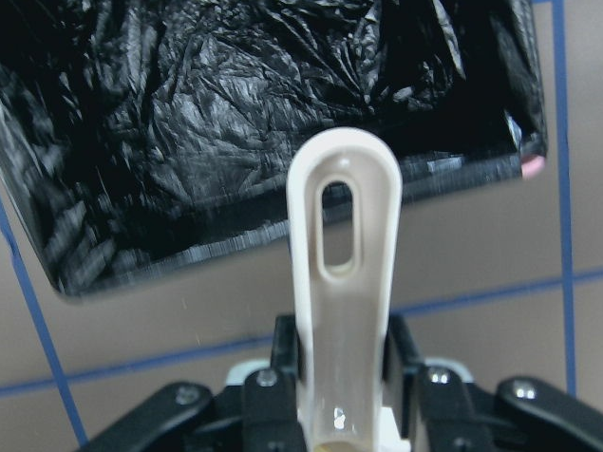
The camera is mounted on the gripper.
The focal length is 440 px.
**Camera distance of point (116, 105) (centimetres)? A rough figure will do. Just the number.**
34

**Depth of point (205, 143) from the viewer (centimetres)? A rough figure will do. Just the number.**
36

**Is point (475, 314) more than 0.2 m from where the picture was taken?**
yes

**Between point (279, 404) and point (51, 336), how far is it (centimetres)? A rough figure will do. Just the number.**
38

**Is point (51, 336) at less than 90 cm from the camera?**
yes

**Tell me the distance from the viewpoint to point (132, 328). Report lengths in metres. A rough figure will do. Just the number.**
0.40

